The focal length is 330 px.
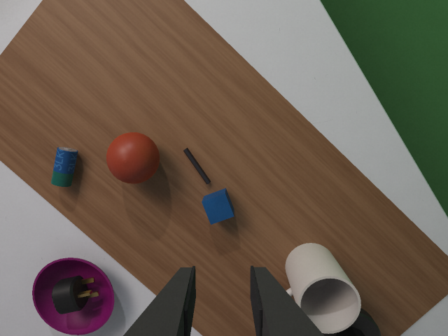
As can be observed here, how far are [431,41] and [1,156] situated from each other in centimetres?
81.8

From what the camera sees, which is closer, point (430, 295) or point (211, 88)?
point (211, 88)

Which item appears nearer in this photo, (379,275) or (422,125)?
(379,275)

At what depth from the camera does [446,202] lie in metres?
1.09

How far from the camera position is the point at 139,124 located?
17.93 inches

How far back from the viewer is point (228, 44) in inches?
17.14

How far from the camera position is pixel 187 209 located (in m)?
0.47

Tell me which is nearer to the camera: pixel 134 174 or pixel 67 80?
pixel 134 174

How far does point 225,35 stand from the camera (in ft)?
1.43

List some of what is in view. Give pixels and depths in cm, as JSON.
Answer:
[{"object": "cube", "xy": [217, 206], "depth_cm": 43.5}, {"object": "bowl", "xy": [93, 306], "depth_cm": 49.7}, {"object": "ball", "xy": [133, 157], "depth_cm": 39.7}, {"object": "mug", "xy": [323, 296], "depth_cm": 45.7}, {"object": "plug", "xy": [72, 294], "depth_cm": 45.0}, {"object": "battery", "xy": [64, 167], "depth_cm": 44.3}]

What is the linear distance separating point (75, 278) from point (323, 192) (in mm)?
368

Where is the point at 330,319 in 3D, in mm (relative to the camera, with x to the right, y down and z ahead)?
(130, 186, 406)

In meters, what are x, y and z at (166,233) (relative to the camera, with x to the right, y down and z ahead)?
(-0.083, 0.096, 0.479)

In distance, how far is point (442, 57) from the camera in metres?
0.69

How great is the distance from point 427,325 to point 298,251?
230mm

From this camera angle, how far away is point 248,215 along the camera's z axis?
1.542ft

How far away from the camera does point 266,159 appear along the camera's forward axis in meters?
0.46

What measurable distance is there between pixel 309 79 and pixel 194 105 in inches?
6.18
